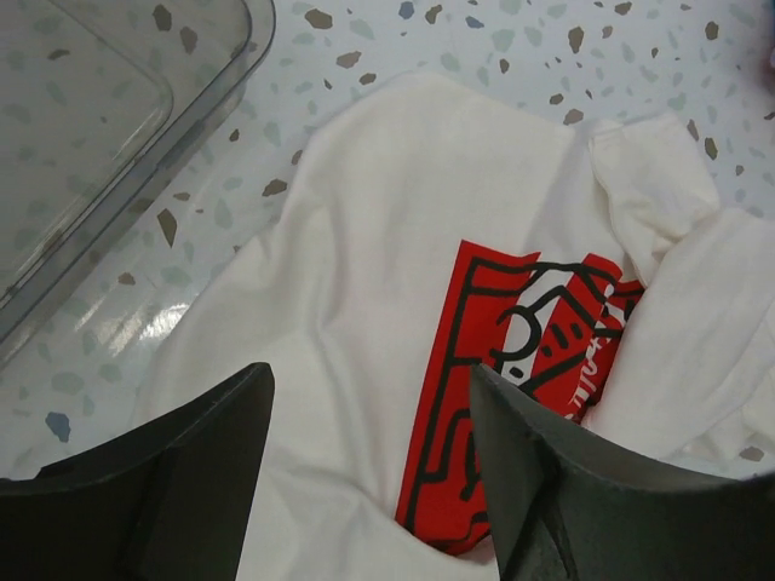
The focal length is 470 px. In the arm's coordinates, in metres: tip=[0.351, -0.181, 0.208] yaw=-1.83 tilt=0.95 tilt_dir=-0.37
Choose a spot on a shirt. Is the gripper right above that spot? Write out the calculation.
Shirt: pixel (363, 231)
Going straight down, the gripper lands at: (336, 355)
Error right in the picture ≈ 0.019 m
Error up in the picture ≈ 0.091 m
Picture right, in the arm's axes = (cos(yaw), sin(yaw)) = (cos(-1.83), sin(-1.83)) = (-0.256, -0.967)
Picture up, in the arm's axes = (-sin(yaw), cos(yaw)) = (0.967, -0.256)
Move = error right × picture right + error up × picture up = 0.019 × (-0.256, -0.967) + 0.091 × (0.967, -0.256) = (0.083, -0.042) m
Goal = tip + move = (0.351, -0.181) + (0.083, -0.042) = (0.434, -0.223) m
Length of the move = √(0.083² + (-0.042)²) = 0.093 m
Lined up (within 0.02 m)? 0.093 ≥ 0.02, so no
